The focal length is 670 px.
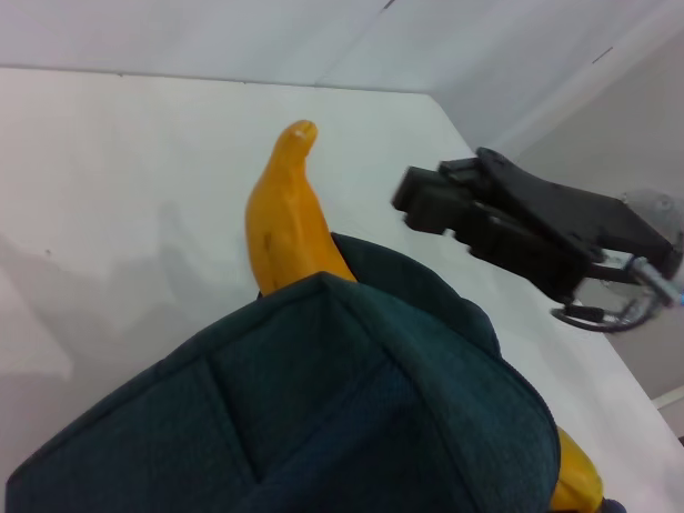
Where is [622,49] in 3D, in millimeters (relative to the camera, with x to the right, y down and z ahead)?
(482, -357, 1180)

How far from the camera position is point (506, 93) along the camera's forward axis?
3.419 feet

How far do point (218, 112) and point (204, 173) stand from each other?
75 mm

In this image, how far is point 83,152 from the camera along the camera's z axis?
41.9 centimetres

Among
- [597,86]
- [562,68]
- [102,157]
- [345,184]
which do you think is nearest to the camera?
[102,157]

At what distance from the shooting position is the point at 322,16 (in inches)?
21.73

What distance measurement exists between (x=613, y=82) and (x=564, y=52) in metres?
0.442

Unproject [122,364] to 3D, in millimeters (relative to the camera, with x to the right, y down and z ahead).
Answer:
(-115, 57, 356)

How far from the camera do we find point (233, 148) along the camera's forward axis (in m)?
0.528

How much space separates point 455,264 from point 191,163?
0.305 meters

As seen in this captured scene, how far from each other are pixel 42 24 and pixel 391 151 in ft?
1.289

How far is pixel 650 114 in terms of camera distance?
1.393 meters

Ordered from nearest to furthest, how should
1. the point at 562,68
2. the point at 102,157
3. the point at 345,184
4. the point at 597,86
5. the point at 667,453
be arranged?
the point at 102,157, the point at 345,184, the point at 667,453, the point at 562,68, the point at 597,86

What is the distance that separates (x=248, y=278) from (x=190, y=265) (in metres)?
0.045

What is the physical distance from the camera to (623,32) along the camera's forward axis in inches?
42.60

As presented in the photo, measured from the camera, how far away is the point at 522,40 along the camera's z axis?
86.1cm

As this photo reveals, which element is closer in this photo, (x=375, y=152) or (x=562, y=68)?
(x=375, y=152)

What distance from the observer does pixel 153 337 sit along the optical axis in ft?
1.244

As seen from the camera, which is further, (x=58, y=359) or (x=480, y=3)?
(x=480, y=3)

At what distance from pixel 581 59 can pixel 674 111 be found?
39.9 cm

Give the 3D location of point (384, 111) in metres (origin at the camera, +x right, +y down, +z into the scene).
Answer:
(0.048, -0.162, 0.757)

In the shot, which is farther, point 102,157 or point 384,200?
point 384,200

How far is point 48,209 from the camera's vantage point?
1.240 ft
